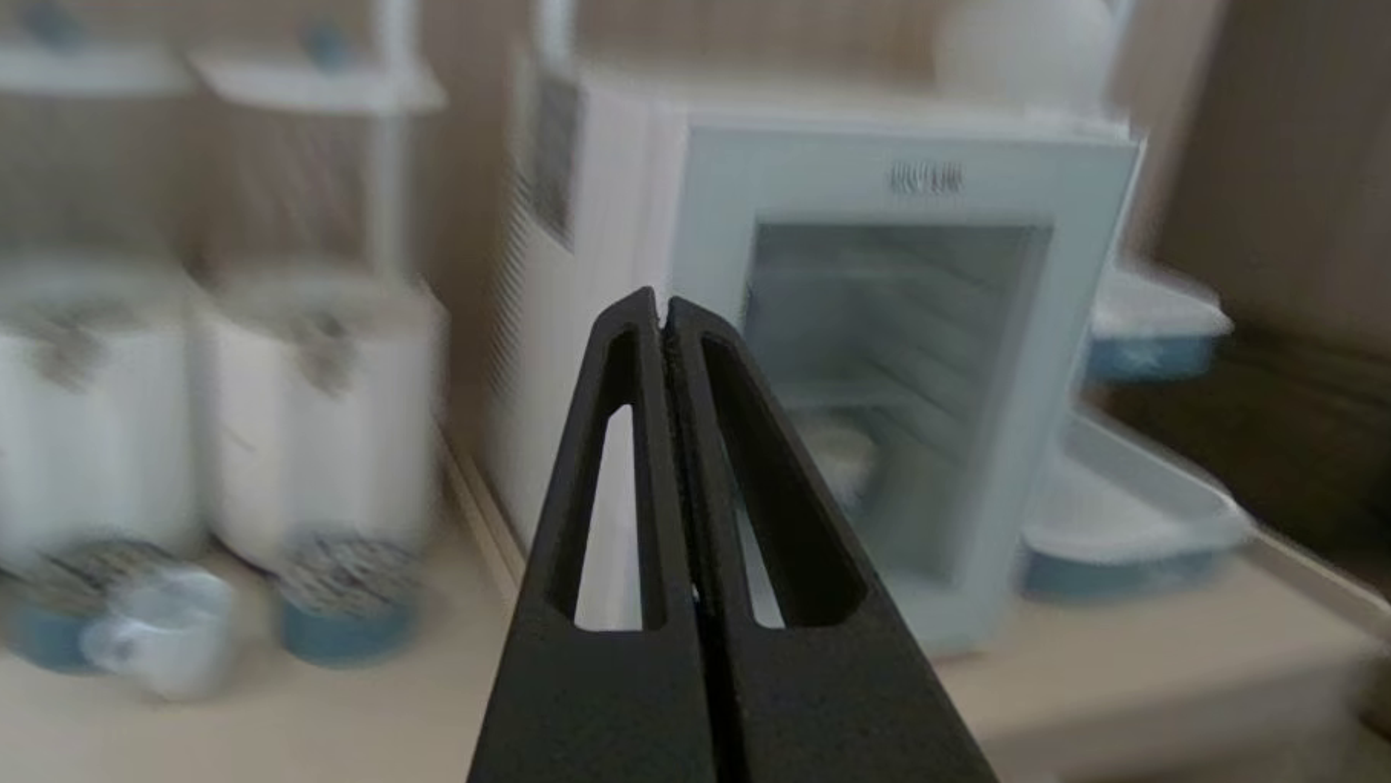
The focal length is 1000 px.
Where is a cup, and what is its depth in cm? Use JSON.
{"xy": [163, 636], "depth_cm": 71.1}
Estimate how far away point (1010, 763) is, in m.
0.816
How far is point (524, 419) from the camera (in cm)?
92.1
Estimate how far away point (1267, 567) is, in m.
1.050
